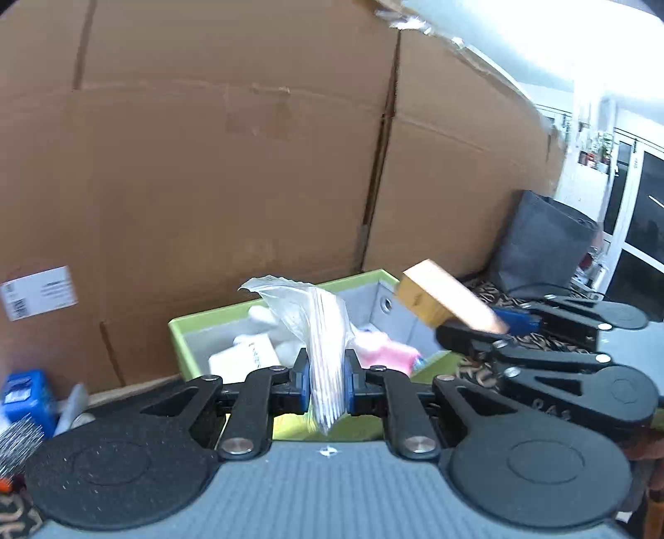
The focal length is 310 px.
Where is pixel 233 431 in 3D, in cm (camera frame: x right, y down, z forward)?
(-2.3, 3.6, 6.5)

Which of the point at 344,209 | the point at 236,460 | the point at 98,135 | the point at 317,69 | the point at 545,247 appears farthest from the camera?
the point at 545,247

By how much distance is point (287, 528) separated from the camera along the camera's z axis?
0.125 ft

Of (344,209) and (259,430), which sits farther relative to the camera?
(344,209)

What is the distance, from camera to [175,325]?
256mm

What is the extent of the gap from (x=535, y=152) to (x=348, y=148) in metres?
0.624

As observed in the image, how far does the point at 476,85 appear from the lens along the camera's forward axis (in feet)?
1.292

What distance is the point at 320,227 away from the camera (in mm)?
355

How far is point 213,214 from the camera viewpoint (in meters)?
0.267

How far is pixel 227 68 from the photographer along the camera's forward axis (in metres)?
0.207

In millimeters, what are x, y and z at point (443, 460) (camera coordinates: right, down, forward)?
(25, 39, 56)

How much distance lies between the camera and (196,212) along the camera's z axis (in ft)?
0.842

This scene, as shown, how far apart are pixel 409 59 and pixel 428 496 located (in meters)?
0.421

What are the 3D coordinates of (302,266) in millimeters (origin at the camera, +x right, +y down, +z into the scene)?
(-31, -16, 364)

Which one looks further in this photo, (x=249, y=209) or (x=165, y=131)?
(x=249, y=209)

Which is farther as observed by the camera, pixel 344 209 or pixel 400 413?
pixel 344 209

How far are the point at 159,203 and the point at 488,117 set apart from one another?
53.8 cm

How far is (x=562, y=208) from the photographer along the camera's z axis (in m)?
0.676

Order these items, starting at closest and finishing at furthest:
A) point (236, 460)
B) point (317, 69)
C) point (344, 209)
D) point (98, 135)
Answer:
point (236, 460) < point (98, 135) < point (317, 69) < point (344, 209)

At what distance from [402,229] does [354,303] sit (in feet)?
0.446

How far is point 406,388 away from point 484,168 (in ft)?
1.816

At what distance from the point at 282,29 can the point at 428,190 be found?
31.0 cm

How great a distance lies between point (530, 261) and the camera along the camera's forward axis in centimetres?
59.1
